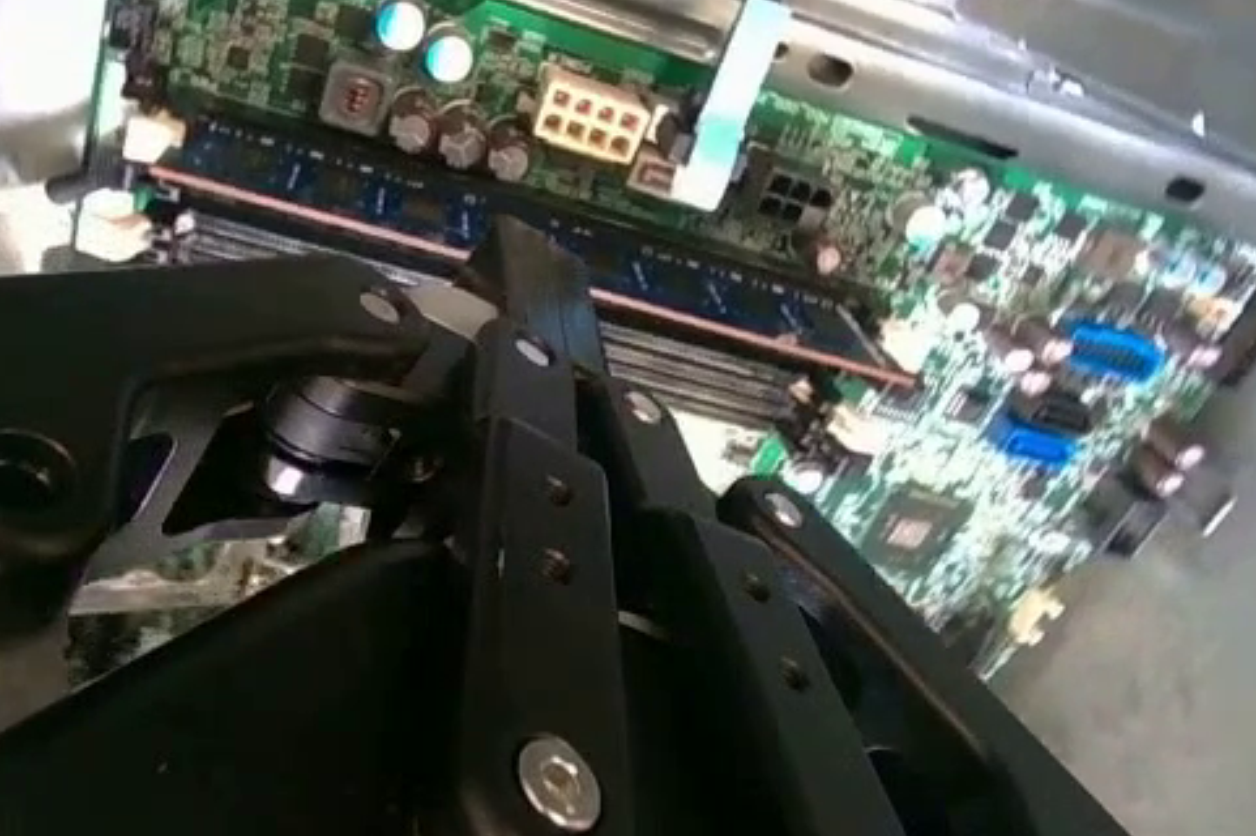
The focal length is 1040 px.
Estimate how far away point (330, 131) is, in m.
0.186
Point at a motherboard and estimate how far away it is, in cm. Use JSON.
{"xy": [970, 351], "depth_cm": 22.0}
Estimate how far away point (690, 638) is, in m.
0.087
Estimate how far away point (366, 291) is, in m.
0.116
